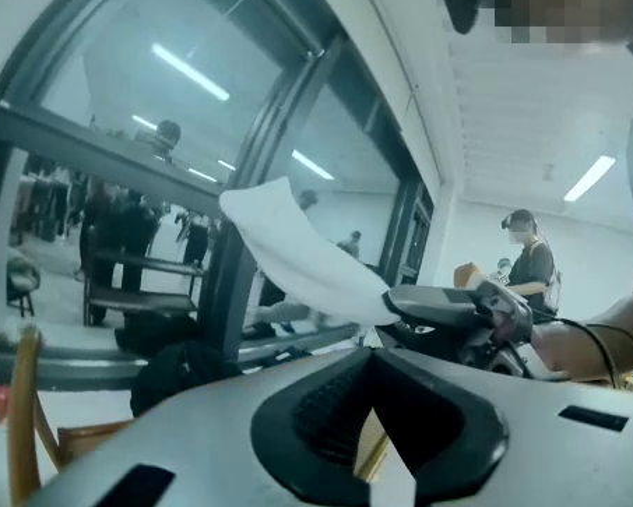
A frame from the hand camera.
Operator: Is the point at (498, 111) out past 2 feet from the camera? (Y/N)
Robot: Y
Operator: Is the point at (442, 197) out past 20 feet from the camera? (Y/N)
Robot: N
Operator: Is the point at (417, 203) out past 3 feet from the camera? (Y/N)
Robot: Y
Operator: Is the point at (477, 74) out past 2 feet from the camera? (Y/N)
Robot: Y
